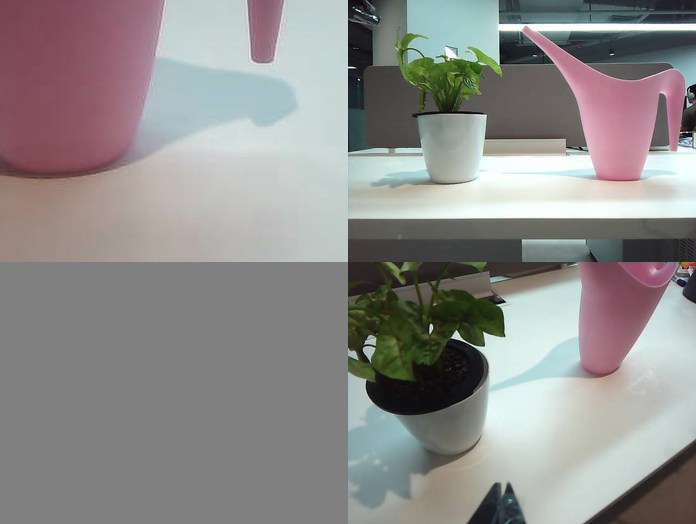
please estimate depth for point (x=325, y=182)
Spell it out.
thirty-one centimetres
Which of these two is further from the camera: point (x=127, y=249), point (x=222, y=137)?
point (x=222, y=137)
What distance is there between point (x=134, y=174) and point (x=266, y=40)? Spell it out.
ten centimetres
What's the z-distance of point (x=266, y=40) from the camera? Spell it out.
thirty-one centimetres
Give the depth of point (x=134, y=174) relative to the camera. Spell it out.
thirty-three centimetres
